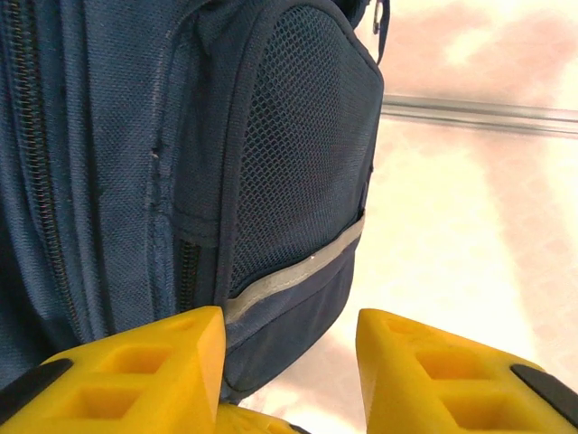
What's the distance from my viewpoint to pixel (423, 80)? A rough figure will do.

Looks like 60cm.

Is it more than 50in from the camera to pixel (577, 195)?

No.

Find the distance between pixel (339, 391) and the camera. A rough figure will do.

57cm, roughly.

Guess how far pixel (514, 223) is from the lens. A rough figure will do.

Approximately 57cm.

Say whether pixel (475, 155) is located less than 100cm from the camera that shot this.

Yes.

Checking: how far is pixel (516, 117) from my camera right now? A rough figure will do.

It's about 60cm away.

